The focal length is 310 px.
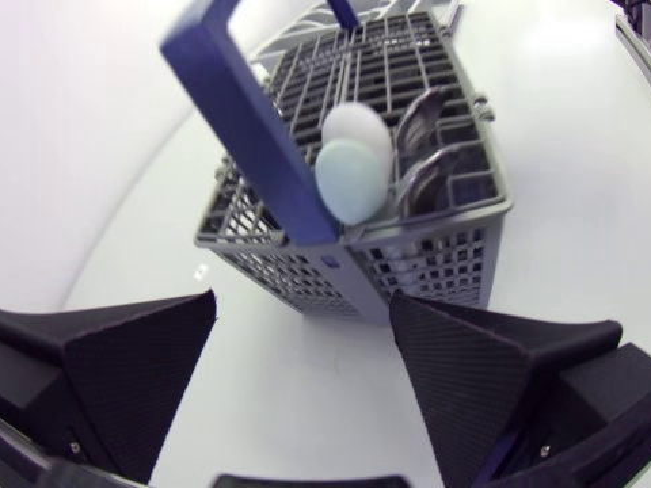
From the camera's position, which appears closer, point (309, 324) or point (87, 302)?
point (309, 324)

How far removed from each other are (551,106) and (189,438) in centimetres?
47.6

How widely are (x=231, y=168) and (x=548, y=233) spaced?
0.745ft

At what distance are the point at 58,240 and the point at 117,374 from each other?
616 mm

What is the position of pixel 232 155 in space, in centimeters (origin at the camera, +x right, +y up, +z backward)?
(-2.8, 2.7, -8.7)

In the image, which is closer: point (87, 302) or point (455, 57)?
point (455, 57)

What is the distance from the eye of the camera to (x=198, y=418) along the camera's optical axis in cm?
22.2

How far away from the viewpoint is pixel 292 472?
0.173m

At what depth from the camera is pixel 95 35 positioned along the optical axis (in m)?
0.389

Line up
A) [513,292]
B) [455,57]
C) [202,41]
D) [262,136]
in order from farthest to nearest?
[513,292] > [455,57] > [262,136] > [202,41]

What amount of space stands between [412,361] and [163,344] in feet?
0.238

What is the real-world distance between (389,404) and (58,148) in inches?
25.92

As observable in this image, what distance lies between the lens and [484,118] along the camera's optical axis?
0.371 feet

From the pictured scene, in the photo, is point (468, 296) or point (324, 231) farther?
point (468, 296)

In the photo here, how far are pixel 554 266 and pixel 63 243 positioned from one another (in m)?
0.731

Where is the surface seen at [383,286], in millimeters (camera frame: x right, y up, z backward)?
(28, -21, -148)

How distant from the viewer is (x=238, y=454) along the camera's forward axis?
0.633ft

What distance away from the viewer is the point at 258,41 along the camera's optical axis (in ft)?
2.524

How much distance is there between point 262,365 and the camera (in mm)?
230

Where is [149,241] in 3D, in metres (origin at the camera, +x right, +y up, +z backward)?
(-0.259, -0.001, -0.402)

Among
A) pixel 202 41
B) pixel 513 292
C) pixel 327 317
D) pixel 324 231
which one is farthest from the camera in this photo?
pixel 327 317

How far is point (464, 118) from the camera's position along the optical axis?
0.118 m

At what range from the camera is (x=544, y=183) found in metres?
0.206
